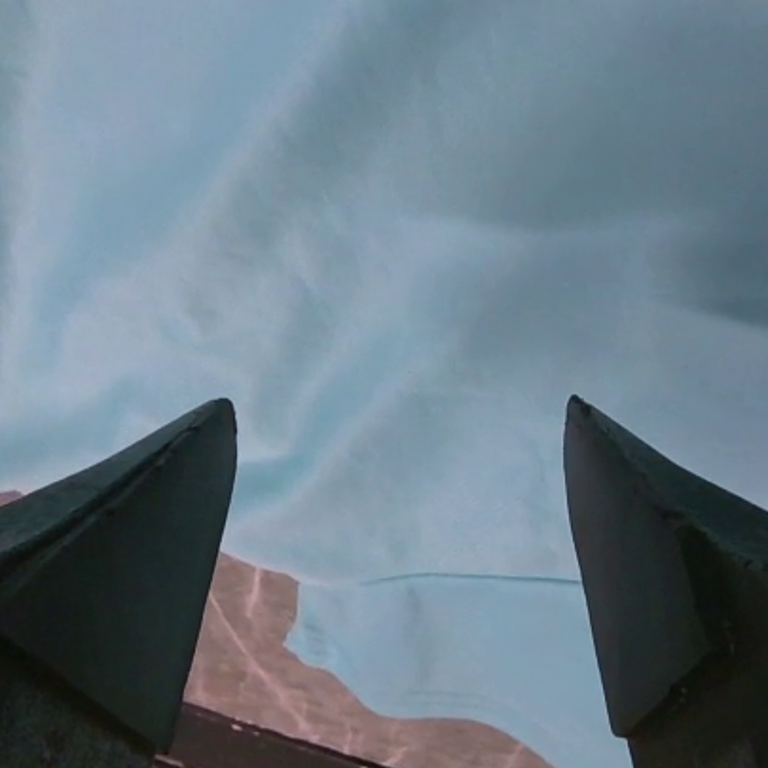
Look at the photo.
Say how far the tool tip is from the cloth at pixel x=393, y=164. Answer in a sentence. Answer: The cloth at pixel x=393, y=164 sits 6.2 cm from the gripper's fingertips.
